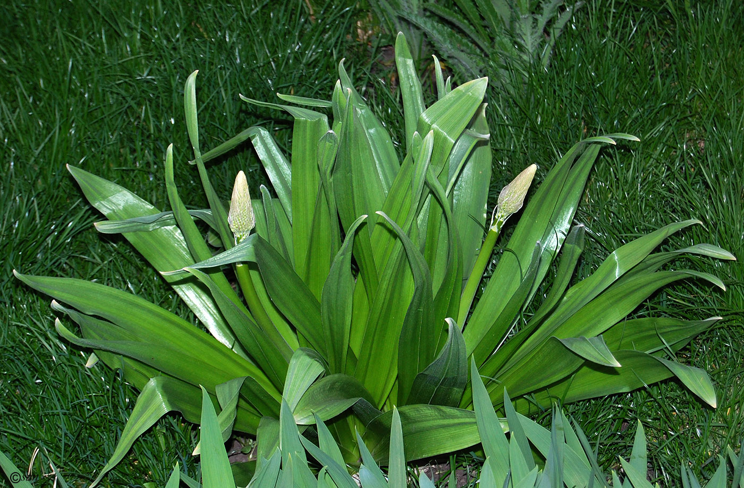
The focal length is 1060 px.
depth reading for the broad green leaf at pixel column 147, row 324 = 4.2ft
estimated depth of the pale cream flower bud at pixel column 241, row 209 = 3.8ft
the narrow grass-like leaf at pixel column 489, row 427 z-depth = 3.6ft
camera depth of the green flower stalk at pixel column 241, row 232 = 4.0ft
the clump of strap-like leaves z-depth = 4.3ft
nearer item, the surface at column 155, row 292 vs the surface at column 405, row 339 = the surface at column 405, row 339
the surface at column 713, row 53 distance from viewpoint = 5.6ft
